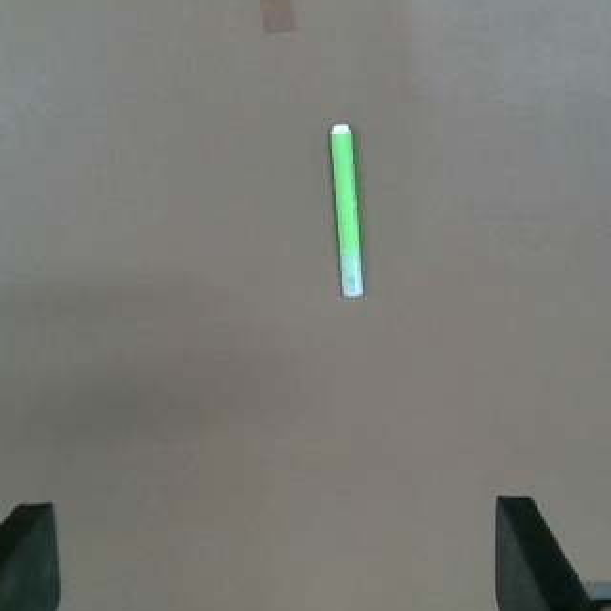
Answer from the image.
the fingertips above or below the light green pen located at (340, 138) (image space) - below
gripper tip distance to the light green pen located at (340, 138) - 0.422m
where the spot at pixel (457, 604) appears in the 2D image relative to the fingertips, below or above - below
